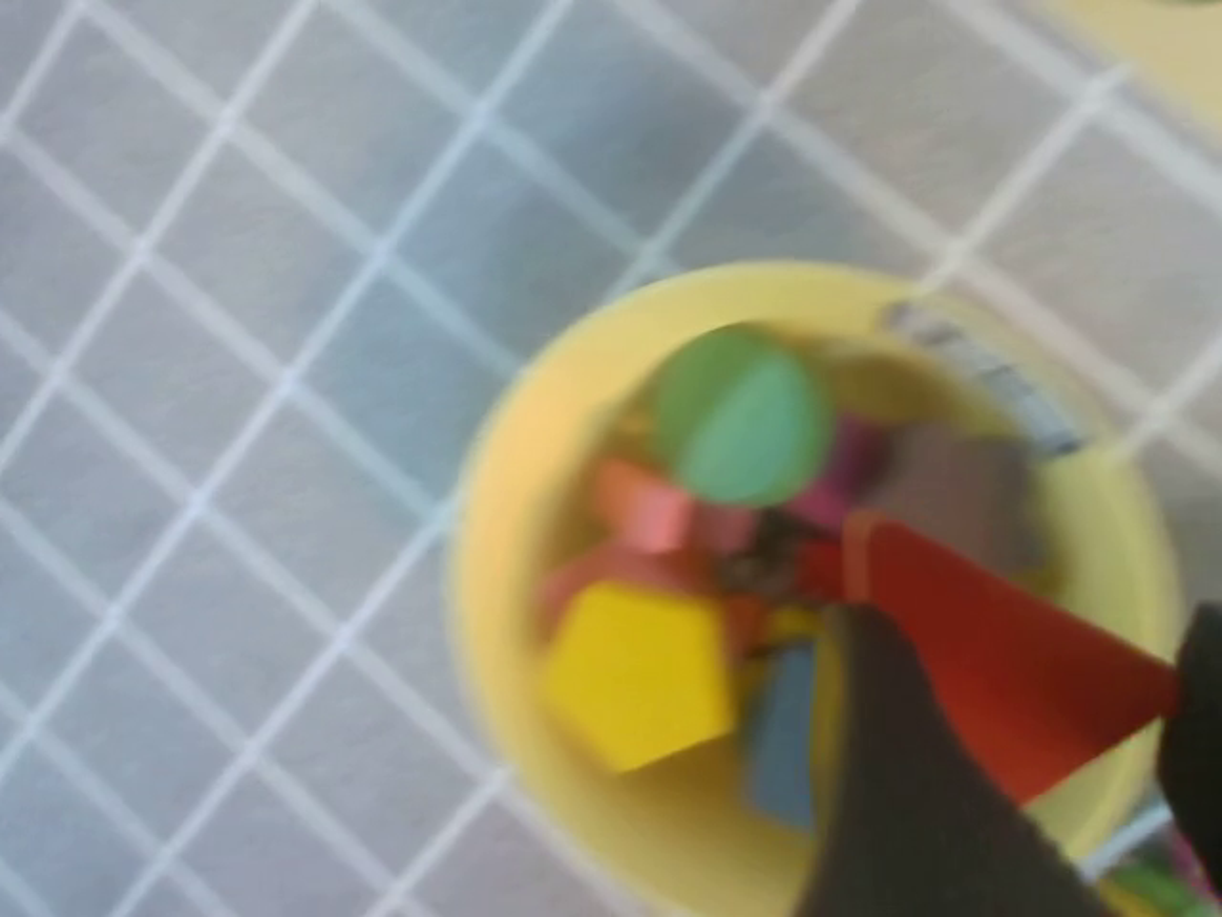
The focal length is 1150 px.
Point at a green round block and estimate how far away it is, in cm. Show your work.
Location: (745, 419)
Opposite edges: (673, 355), (803, 485)
Size in the image = √((803 - 673)² + (485 - 355)²) = 184 px
Real size ≈ 3.6 cm
Distance from the camera = focal length × real size / size in the image = 1150 × 3.6 / 184 = 22.5 cm
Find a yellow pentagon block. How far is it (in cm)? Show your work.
Location: (634, 669)
Opposite edges: (544, 688), (724, 658)
Size in the image = √((724 - 544)² + (688 - 658)²) = 182 px
Real size ≈ 3.4 cm
Distance from the camera = focal length × real size / size in the image = 1150 × 3.4 / 182 = 21.5 cm
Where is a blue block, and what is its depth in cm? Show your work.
Location: (778, 730)
Opposite edges: (780, 654), (780, 820)
Size in the image = 820 - 654 = 166 px
Real size ≈ 3.0 cm
Distance from the camera = focal length × real size / size in the image = 1150 × 3.0 / 166 = 20.8 cm
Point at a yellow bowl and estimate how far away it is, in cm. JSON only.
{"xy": [669, 826], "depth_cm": 21.8}
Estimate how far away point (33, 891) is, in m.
0.30
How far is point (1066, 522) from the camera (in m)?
0.20
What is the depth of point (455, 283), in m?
0.26
